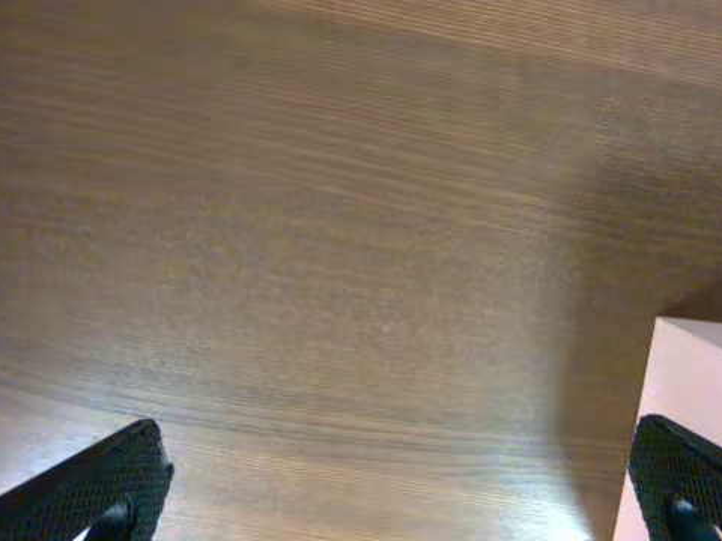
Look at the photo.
From this vantage point, how far off is point (113, 404)?
33.5 cm
Depth to point (66, 136), please.
31.1 cm
Which is closer: point (638, 481), point (596, 170)?
point (638, 481)
What's the camera depth reading for point (161, 520)?
34.5 cm
Say the depth of point (624, 209).
28.9 cm
Estimate how far from the lens point (244, 139) is.
30.2 cm
